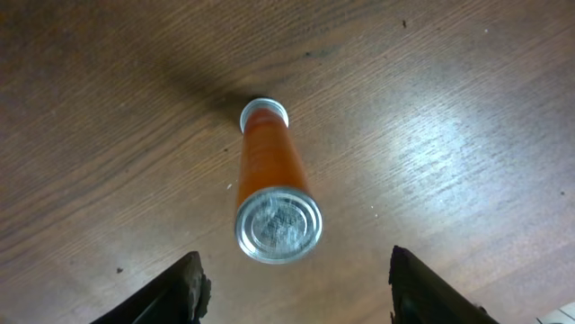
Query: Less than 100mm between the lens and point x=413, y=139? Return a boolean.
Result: false
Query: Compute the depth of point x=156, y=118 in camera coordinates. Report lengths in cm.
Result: That's 20.6cm.
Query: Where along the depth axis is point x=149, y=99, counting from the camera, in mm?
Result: About 201mm from the camera.
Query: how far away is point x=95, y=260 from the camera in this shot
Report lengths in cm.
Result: I'd estimate 24.7cm.
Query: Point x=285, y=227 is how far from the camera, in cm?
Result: Close to 8.9cm.
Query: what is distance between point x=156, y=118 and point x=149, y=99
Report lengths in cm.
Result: Best guess: 1.4cm.
